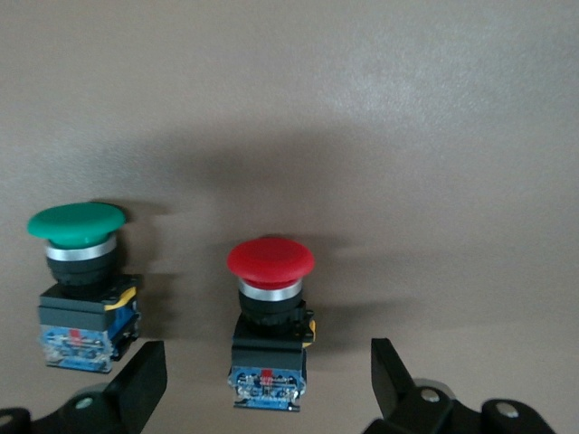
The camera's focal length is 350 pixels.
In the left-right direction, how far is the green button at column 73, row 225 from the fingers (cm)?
Left by 8.7 cm
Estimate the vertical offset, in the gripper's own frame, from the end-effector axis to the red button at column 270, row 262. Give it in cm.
Up by 4.1 cm
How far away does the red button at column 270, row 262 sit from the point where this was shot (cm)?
Around 15.5 cm
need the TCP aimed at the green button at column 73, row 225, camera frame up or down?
Up
